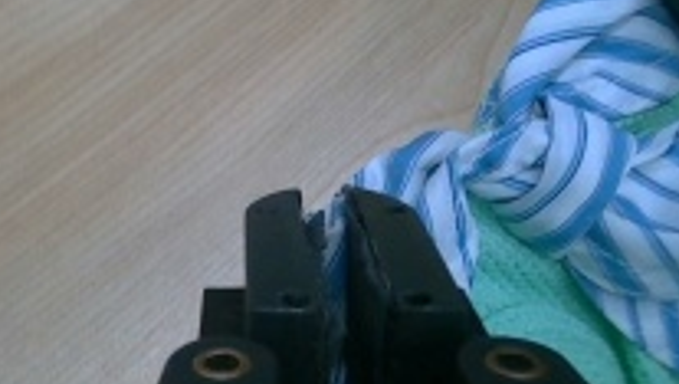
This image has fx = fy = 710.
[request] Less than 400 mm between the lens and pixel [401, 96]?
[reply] yes
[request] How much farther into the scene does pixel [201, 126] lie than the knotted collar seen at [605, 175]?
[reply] 50 mm
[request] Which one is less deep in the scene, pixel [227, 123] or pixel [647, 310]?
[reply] pixel [647, 310]
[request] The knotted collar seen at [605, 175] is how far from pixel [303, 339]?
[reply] 73 mm
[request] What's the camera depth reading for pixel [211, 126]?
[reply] 178 mm
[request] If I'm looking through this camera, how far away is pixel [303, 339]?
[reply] 76 mm
